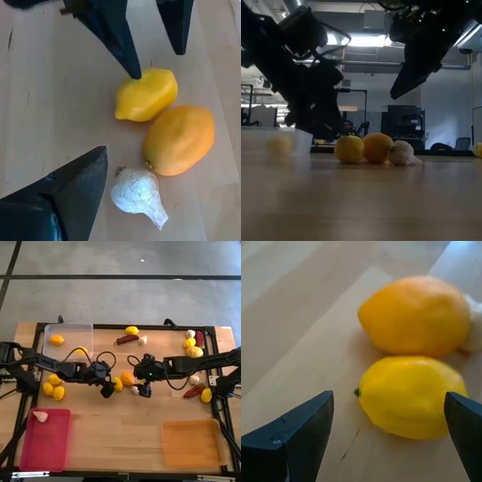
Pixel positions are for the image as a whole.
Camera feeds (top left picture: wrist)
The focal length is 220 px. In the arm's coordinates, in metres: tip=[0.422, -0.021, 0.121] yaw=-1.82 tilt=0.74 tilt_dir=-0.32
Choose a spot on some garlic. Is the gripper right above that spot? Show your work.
Garlic: at (136, 194)
Spot straight below the gripper: (157, 178)
Offset right in the picture: about -0.018 m
Offset up in the picture: about -0.014 m
Picture right, in the arm's axes = (cos(yaw), sin(yaw)) = (cos(-1.82), sin(-1.82)) = (-0.247, -0.969)
Picture up, in the arm's axes = (-sin(yaw), cos(yaw)) = (0.969, -0.247)
Move = offset right * picture right + offset up * picture up = -0.018 * (-0.247, -0.969) + (-0.014) * (0.969, -0.247) = (-0.009, 0.021) m
Target = tip + move = (0.422, -0.021) + (-0.009, 0.021) = (0.413, 0.000) m
Length of the move = sqrt((-0.009)^2 + 0.021^2) = 0.023 m
Lined up (within 0.02 m)? 0.023 >= 0.02, so no
